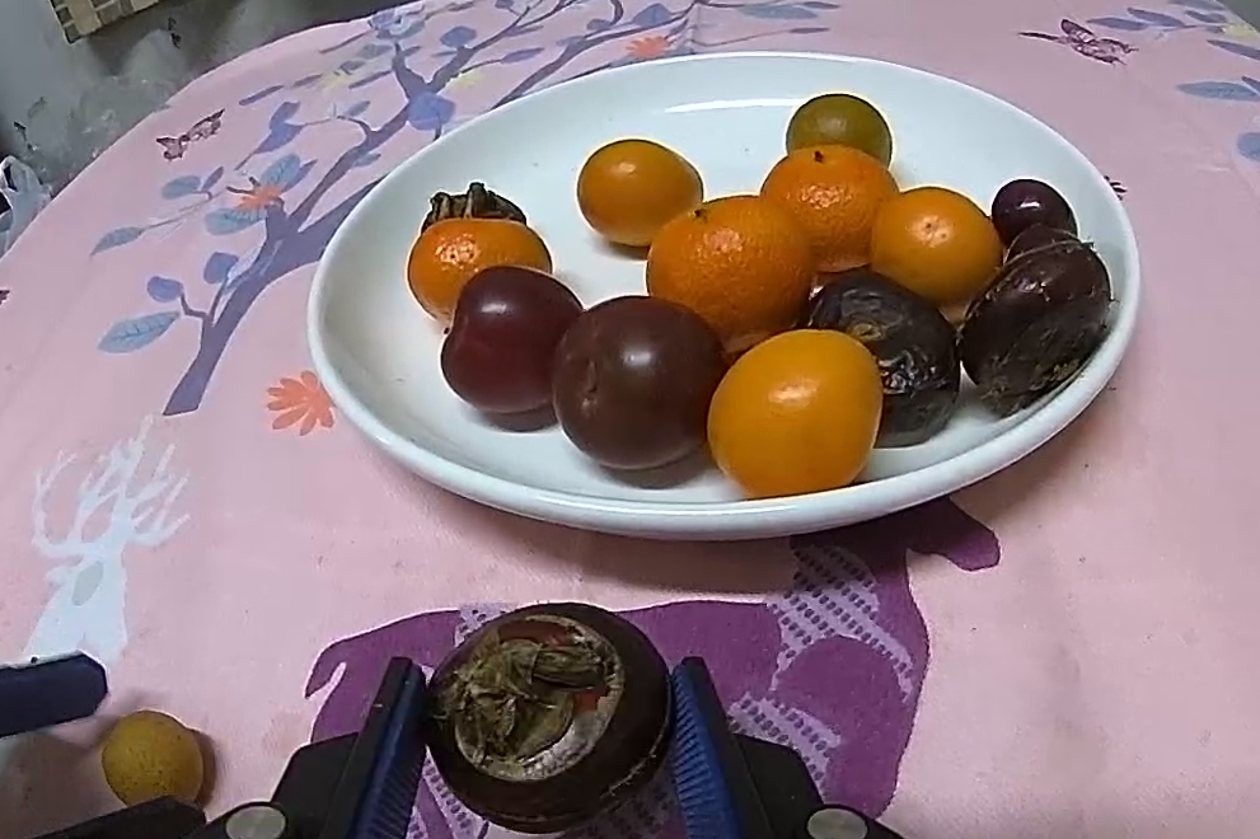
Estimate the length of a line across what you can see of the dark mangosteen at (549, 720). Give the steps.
True size: about 3.5 cm
Edge pixels: (549, 605), (549, 833)
Apparent size = 833 - 605 = 228 px
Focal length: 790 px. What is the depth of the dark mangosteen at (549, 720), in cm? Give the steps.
Depth = focal length * true size / apparent size = 790 * 3.5 / 228 = 12.1 cm
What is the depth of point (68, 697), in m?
0.16
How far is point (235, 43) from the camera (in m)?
1.06
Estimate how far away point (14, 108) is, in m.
1.19
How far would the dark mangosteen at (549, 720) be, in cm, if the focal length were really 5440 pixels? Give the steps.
Depth = focal length * true size / apparent size = 5440 * 3.5 / 228 = 83.5 cm
